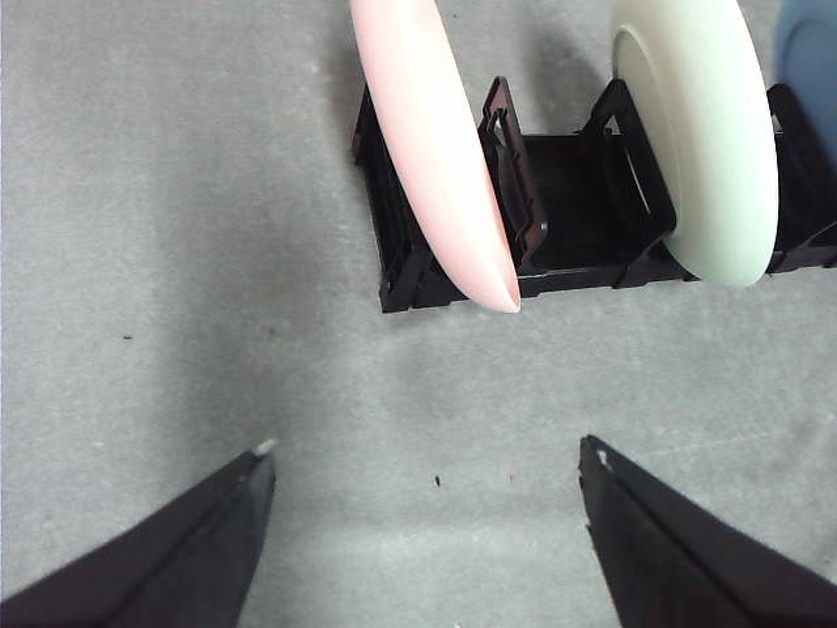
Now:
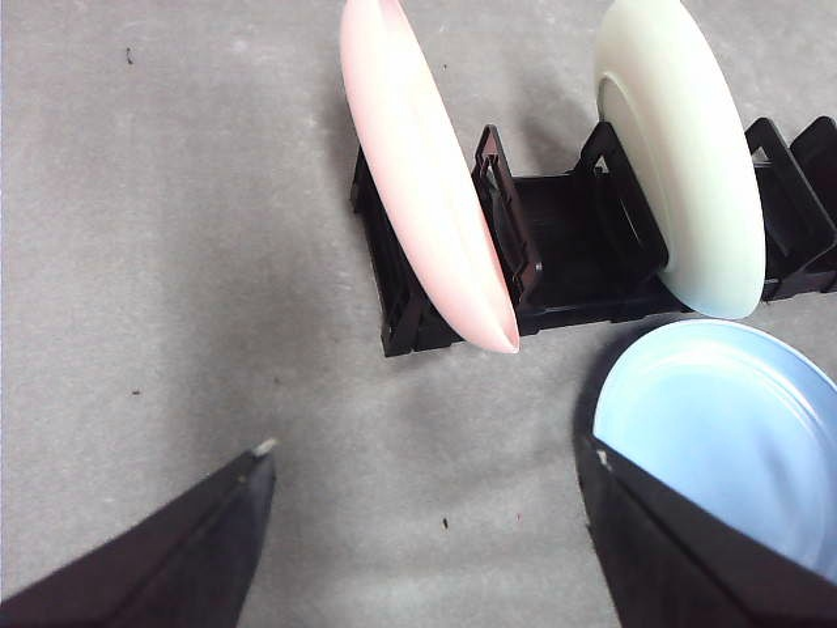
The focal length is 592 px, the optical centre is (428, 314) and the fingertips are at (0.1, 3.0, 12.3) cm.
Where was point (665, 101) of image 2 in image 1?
[685, 56]
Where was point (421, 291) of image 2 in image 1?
[424, 244]
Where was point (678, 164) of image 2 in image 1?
[694, 123]
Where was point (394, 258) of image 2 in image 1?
[396, 211]
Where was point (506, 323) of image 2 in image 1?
[509, 281]
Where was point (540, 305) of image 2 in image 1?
[543, 267]
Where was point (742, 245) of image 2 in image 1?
[752, 212]
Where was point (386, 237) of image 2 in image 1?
[389, 189]
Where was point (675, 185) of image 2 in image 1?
[689, 145]
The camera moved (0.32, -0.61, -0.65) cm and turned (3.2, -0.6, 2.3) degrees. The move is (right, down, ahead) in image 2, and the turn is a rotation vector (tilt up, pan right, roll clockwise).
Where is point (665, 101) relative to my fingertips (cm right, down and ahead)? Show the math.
In image 1: (685, 56)
Lens distortion: small
With the camera's turn undone = (685, 56) rotated by (-3.2, 0.6, -2.3) degrees = (677, 83)
Parallax in y = 83 - 101 = -18 px
Pixels from centre = 83 - 314 = -231 px
Depth = (focal length * move down - pixels from centre * move ahead) / parallax = (592 * (-0.61) - (-231) * (-0.65)) / (-18) = (-361.12 - 150.15) / (-18) = -511.27 / (-18) = 28.4 cm
Right of the camera ~ 11.2 cm
Down from the camera ~ -10.2 cm
From the fingertips = (right, down, depth) - fingertips = (11.2, -10.2, 28.4) - (0.1, 3.0, 12.3) = (11.1, -13.2, 16.1) cm
If I closed now, would that point be between the fingertips? no
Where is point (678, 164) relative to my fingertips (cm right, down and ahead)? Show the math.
In image 1: (694, 123)
Lens distortion: small
With the camera's turn undone = (694, 123) rotated by (-3.2, 0.6, -2.3) degrees = (690, 148)
Parallax in y = 148 - 164 = -16 px
Pixels from centre = 148 - 314 = -166 px
Depth = (focal length * move down - pixels from centre * move ahead) / parallax = (592 * (-0.61) - (-166) * (-0.65)) / (-16) = (-361.12 - 107.9) / (-16) = -469.02 / (-16) = 29.3 cm
Right of the camera = (x - centre x) * depth / focal length = (678 - 428) * 29.3 / 592 = 12.4 cm
Down from the camera = (y - centre y) * depth / focal length = (164 - 314) * 29.3 / 592 = -7.4 cm
From the fingertips = (right, down, depth) - fingertips = (12.4, -7.4, 29.3) - (0.1, 3.0, 12.3) = (12.3, -10.4, 17.0) cm
If I closed now, would that point be between the fingertips? no
